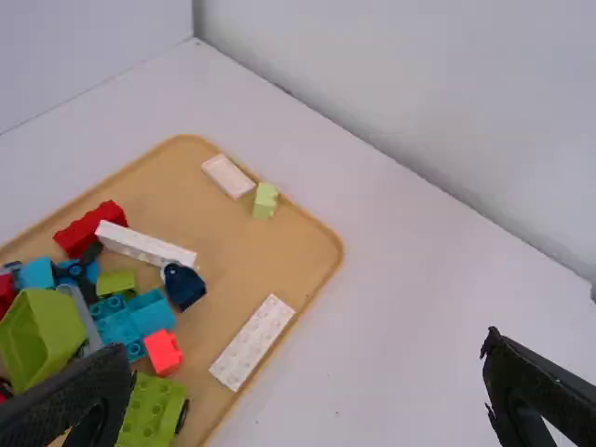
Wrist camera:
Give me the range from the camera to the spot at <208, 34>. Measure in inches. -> Its depth is about 24.3 inches.
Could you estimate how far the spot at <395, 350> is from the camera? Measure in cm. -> It's 38.7 centimetres away.
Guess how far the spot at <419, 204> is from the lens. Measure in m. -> Depth: 0.510 metres.
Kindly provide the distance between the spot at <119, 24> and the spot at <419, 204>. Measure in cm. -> Roughly 46.6 centimetres in a straight line.
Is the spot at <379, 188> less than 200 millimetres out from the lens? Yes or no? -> no
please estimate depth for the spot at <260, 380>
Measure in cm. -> Close to 34.2 centimetres.
